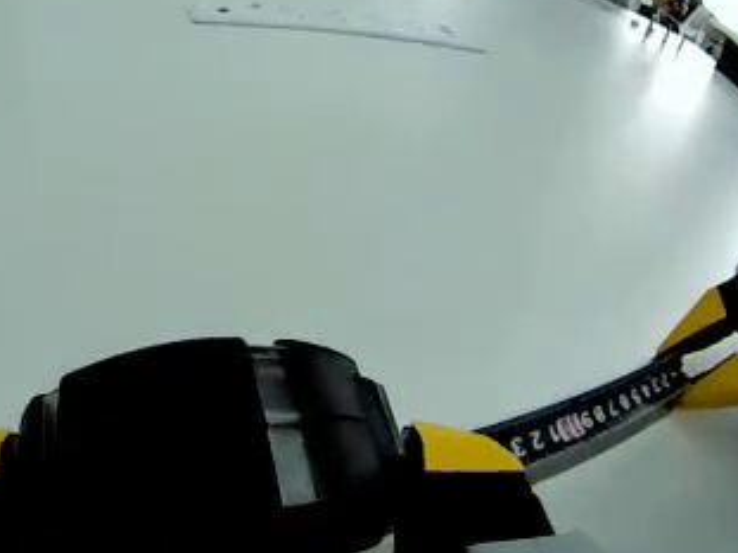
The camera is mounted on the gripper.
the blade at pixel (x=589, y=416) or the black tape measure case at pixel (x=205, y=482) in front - the black tape measure case
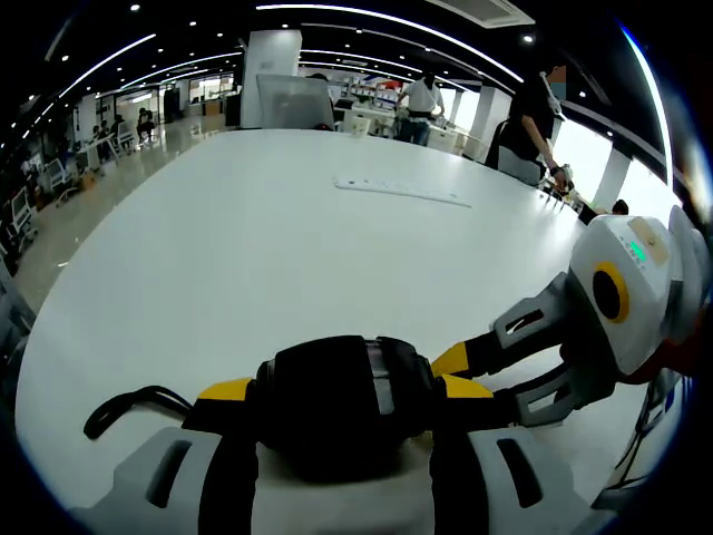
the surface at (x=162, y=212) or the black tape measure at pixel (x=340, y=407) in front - the black tape measure at pixel (x=340, y=407)
